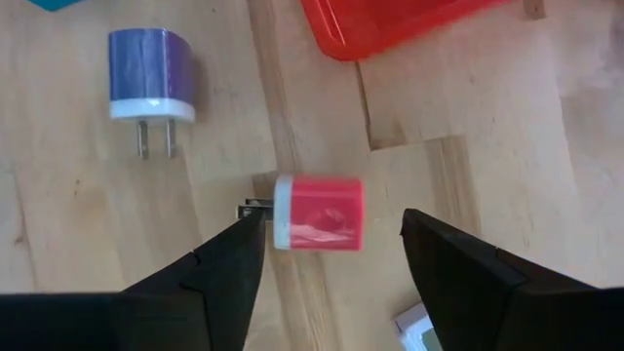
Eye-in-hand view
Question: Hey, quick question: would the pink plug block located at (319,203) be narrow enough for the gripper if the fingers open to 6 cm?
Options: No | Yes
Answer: Yes

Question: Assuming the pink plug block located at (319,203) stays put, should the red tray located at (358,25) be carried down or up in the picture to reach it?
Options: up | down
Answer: down

